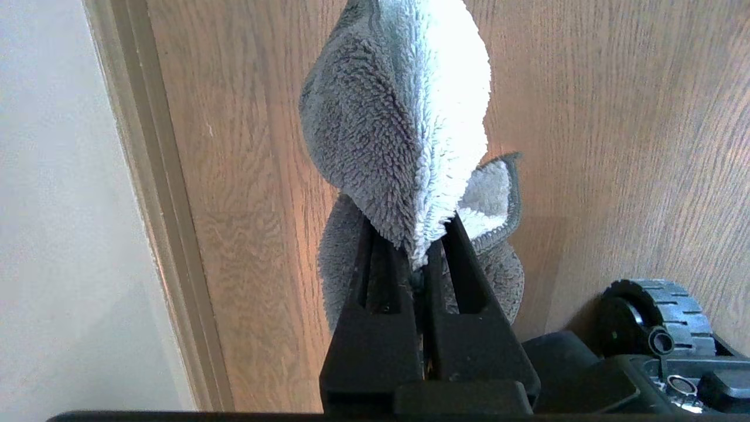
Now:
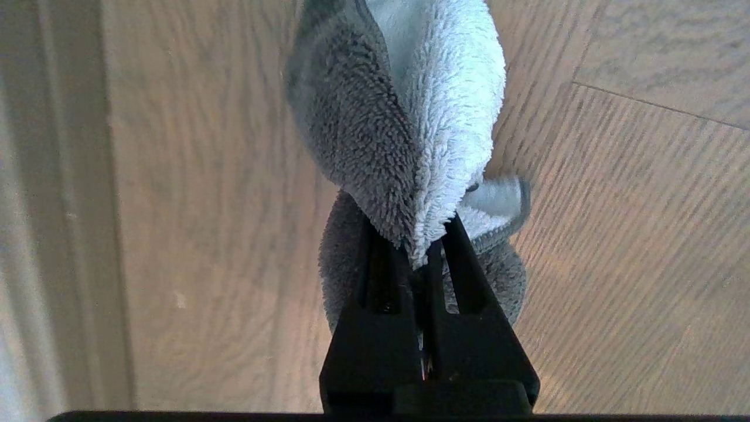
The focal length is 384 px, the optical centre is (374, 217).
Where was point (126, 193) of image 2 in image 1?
[167, 62]
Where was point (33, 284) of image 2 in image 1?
[134, 104]
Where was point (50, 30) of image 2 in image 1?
out of view
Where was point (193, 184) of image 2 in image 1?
[202, 43]
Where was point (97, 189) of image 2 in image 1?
[151, 59]
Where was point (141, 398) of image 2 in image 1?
[203, 231]
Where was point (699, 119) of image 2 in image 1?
out of view
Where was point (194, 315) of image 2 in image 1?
[222, 140]
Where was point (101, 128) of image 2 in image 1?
[147, 21]
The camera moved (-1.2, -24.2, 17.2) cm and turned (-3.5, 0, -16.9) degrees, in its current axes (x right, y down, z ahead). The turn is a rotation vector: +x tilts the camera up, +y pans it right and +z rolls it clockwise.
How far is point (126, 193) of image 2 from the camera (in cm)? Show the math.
Same point in image 1: (167, 62)
Lens distortion: small
Corrected for the turn = (167, 62) rotated by (3.5, 0, 16.9) degrees = (220, -22)
Shift in y = -22 - 193 = -215 px
Pixels from centre = -22 - 217 = -239 px
Depth = (focal length * move down - pixels from centre * move ahead) / shift = (384 * (-24.2) - (-239) * 17.2) / (-215) = (-9292.8 - (-4110.8)) / (-215) = -5182 / (-215) = 24.1 cm
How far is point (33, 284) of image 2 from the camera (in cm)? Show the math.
Same point in image 1: (134, 104)
Lens distortion: small
Corrected for the turn = (134, 104) rotated by (3.5, 0, 16.9) degrees = (176, 11)
Shift in y = 11 - 284 = -273 px
Pixels from centre = 11 - 217 = -206 px
Depth = (focal length * move down - pixels from centre * move ahead) / shift = (384 * (-24.2) - (-206) * 17.2) / (-273) = (-9292.8 - (-3543.2)) / (-273) = -5749.6 / (-273) = 21.1 cm
